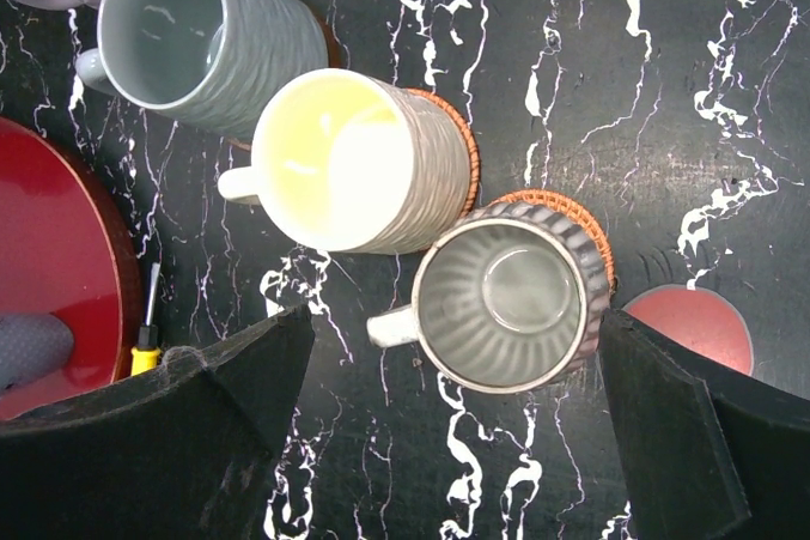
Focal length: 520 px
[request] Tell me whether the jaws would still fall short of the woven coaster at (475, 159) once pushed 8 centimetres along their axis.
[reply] yep
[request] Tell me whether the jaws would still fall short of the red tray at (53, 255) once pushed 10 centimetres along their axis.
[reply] yep
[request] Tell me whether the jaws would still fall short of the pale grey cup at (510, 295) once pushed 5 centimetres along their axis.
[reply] yep
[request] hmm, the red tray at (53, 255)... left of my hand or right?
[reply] left
